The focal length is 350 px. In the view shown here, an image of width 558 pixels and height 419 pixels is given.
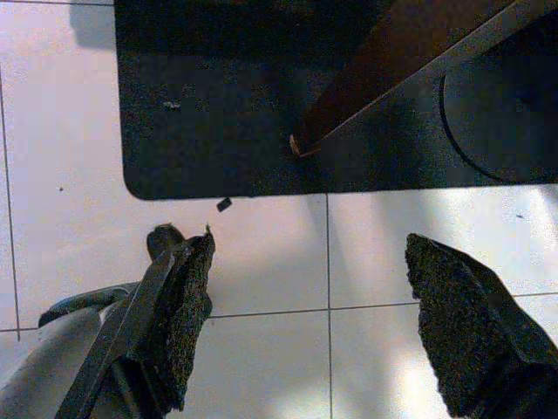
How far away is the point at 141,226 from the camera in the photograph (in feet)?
2.166

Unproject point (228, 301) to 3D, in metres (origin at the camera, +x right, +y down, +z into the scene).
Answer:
(-0.100, 0.191, 0.692)

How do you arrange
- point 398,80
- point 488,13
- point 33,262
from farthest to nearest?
point 33,262 > point 398,80 > point 488,13

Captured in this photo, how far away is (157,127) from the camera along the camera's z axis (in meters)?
0.671

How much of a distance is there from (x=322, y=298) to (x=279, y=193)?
228mm

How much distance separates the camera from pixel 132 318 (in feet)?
0.235

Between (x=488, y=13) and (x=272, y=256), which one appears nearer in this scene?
(x=488, y=13)

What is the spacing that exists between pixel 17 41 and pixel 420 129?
31.60 inches

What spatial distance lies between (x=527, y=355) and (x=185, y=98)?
2.263 feet

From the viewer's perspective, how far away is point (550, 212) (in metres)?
0.765

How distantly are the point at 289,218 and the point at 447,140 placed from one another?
37.2 cm

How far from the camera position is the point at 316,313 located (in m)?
0.716

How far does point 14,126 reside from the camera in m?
0.653

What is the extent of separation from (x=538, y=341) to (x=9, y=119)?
0.824 metres

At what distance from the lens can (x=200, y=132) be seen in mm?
678

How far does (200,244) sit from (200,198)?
0.594 meters

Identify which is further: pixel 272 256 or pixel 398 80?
pixel 272 256

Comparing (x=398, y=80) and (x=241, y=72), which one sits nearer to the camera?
(x=398, y=80)

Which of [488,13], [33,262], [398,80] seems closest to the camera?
[488,13]

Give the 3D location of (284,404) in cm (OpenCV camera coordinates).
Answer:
(1.0, 40.4, 70.7)

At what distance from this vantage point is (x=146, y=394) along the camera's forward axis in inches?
3.22

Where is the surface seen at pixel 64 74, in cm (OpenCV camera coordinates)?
(-40.2, -24.1, 65.5)

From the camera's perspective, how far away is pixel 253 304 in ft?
2.290
